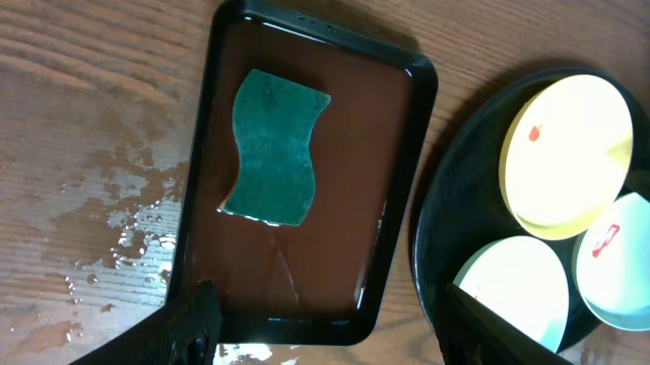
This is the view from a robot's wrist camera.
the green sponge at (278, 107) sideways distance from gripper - left by 3.8 centimeters
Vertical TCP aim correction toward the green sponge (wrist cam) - up
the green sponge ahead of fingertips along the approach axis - 18.7 centimeters
